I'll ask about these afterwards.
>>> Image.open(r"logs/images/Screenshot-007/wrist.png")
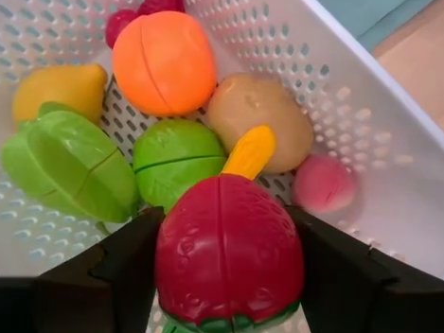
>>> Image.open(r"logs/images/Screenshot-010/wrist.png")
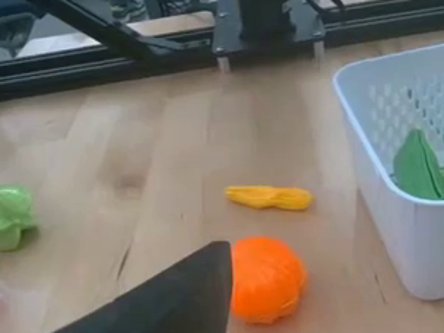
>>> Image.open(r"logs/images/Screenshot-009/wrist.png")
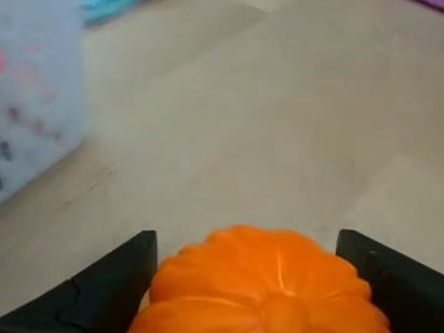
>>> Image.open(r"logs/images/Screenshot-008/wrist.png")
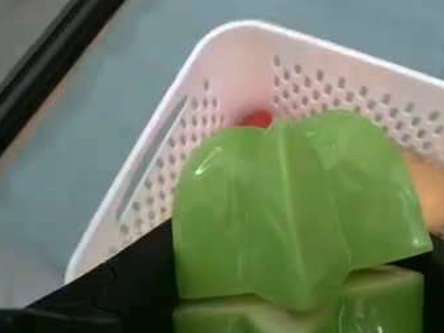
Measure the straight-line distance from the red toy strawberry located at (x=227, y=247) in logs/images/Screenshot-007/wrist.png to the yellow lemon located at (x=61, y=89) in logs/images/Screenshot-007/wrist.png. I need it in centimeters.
12.8cm.
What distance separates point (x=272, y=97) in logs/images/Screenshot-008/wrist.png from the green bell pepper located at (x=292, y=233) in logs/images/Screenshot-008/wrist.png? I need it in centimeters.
16.9cm.
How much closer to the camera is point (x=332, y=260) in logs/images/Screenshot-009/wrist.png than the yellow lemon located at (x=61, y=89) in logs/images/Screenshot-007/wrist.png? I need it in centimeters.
7.4cm.
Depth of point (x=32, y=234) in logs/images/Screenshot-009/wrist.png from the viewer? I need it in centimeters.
10.6cm.
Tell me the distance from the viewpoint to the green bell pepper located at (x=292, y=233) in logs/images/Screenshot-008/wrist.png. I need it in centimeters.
7.1cm.
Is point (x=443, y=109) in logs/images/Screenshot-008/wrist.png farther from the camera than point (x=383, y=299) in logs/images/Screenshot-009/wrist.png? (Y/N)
Y.
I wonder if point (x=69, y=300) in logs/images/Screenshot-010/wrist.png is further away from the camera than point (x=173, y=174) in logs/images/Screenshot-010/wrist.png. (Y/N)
N.
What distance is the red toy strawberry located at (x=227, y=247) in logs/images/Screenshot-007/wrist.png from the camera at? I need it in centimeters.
7.4cm.
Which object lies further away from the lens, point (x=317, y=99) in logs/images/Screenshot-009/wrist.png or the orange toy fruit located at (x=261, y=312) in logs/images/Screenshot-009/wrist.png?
Point (x=317, y=99) in logs/images/Screenshot-009/wrist.png.
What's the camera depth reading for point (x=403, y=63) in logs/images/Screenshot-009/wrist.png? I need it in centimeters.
19.2cm.
